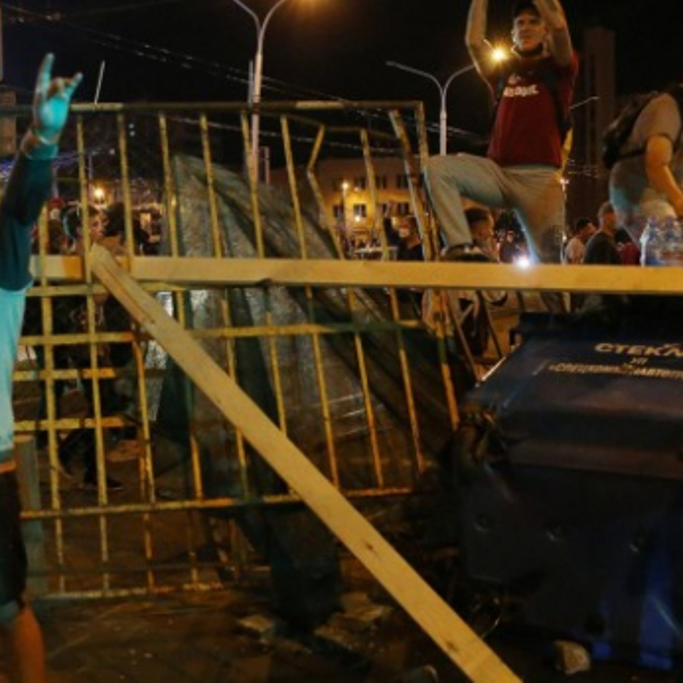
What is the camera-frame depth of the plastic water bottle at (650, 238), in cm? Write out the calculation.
Opposite edges: (650, 217), (646, 266)
Physical size parallel to the image plane ≈ 23.3 cm
Size in pixels = √((650 − 646)² + (266 − 217)²) = 49 px
Focal length ≈ 970 px
Distance = focal length × physical size ÷ size in pixels = 970 × 23.3 ÷ 49 = 461.2 cm
